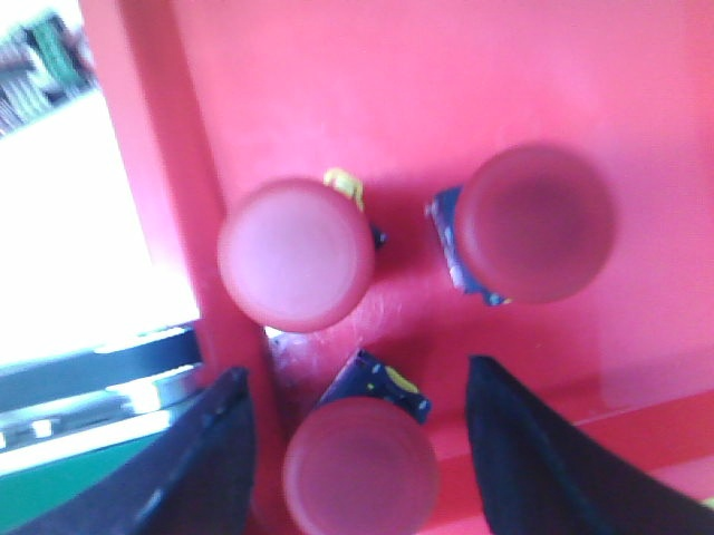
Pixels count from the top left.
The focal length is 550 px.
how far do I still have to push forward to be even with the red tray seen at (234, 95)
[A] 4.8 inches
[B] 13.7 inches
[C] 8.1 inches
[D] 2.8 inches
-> [A]
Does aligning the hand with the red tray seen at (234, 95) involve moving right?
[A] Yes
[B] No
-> [B]
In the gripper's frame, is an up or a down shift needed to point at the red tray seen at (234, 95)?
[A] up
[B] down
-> [A]
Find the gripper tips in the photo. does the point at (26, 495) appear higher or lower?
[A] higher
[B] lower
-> [B]
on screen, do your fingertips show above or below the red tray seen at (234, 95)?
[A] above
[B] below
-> [B]
